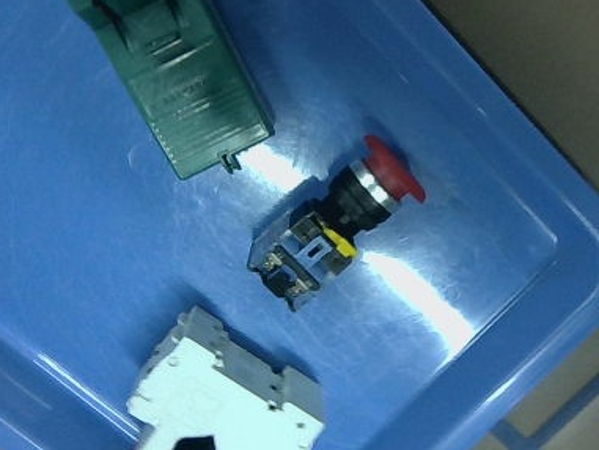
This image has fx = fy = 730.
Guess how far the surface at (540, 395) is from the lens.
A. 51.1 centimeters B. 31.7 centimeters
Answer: B. 31.7 centimeters
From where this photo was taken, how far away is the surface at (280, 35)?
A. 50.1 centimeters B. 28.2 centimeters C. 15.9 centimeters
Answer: B. 28.2 centimeters
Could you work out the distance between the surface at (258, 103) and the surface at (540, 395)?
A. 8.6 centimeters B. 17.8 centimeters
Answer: B. 17.8 centimeters
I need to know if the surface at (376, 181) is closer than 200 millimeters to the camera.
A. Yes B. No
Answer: B. No
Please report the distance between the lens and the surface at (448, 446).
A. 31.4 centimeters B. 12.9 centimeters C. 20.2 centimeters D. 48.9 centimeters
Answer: A. 31.4 centimeters
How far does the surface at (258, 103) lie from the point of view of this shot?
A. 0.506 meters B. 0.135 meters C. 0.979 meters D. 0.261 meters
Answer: D. 0.261 meters
